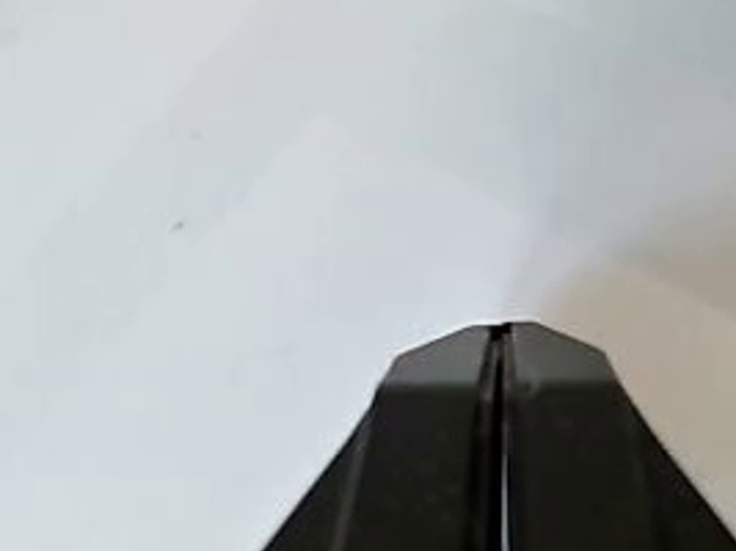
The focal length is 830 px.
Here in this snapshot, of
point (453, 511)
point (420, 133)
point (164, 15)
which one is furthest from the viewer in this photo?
point (164, 15)

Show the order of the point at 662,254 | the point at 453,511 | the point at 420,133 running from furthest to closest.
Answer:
the point at 420,133 → the point at 662,254 → the point at 453,511

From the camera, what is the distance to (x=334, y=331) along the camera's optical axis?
11.9cm

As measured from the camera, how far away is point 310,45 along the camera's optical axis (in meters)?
0.143

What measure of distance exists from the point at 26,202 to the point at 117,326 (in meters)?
0.035

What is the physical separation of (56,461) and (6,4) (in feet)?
0.329

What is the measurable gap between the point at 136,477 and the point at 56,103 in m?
0.076

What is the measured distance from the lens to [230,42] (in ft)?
0.494

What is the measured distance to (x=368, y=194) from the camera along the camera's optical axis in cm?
12.6

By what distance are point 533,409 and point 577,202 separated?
0.153 ft

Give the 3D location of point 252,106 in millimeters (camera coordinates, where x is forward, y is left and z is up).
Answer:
(143, 19, 28)

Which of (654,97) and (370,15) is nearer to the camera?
(654,97)

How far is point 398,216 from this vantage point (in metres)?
0.123

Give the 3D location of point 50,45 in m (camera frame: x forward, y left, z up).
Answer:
(0.170, 0.059, 0.043)

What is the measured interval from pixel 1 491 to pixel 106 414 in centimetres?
1.9

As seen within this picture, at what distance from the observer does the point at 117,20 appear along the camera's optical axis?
0.540 feet

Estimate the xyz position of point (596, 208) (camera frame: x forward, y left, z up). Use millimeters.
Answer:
(110, -31, 9)

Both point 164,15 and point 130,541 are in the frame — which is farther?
point 164,15

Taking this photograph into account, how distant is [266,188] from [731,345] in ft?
0.243

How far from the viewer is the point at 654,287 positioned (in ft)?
0.337

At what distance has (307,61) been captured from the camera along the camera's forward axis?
14.2 cm

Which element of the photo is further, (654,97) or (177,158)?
(177,158)

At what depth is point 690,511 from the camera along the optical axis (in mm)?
62
